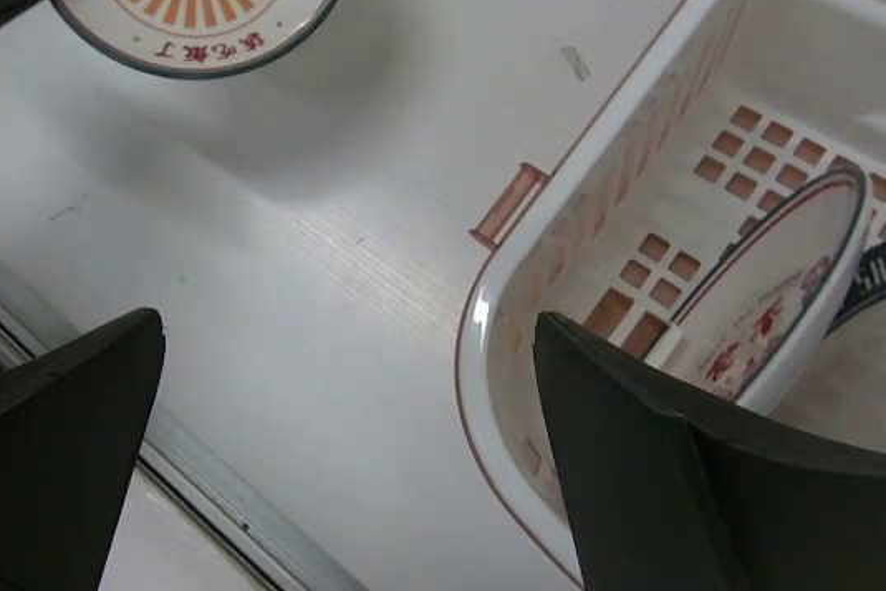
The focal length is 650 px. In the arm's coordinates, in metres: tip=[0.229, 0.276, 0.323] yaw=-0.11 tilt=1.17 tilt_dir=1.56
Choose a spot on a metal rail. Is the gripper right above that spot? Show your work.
Metal rail: pixel (240, 512)
Where the gripper would land: (467, 399)
Error right in the picture ≈ -0.157 m
Error up in the picture ≈ -0.076 m
Picture right, in the arm's axes = (cos(yaw), sin(yaw)) = (cos(-0.11), sin(-0.11)) = (0.994, -0.110)
Picture up, in the arm's axes = (-sin(yaw), cos(yaw)) = (0.110, 0.994)
Move = error right × picture right + error up × picture up = -0.157 × (0.994, -0.110) + (-0.076) × (0.110, 0.994) = (-0.164, -0.058) m
Target = tip + move = (0.229, 0.276) + (-0.164, -0.058) = (0.065, 0.218) m
Distance to move = √((-0.164)² + (-0.058)²) = 0.174 m
Lined up (within 0.02 m)? 0.174 ≥ 0.02, so no
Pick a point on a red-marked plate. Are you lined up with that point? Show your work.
Red-marked plate: pixel (762, 313)
Where the gripper would land: (467, 399)
Error right in the picture ≈ 0.156 m
Error up in the picture ≈ 0.034 m
Picture right, in the arm's axes = (cos(yaw), sin(yaw)) = (cos(-0.11), sin(-0.11)) = (0.994, -0.110)
Picture up, in the arm's axes = (-sin(yaw), cos(yaw)) = (0.110, 0.994)
Move = error right × picture right + error up × picture up = 0.156 × (0.994, -0.110) + 0.034 × (0.110, 0.994) = (0.159, 0.017) m
Target = tip + move = (0.229, 0.276) + (0.159, 0.017) = (0.388, 0.293) m
Distance to move = √(0.159² + 0.017²) = 0.160 m
Lined up (within 0.02 m)? 0.160 ≥ 0.02, so no
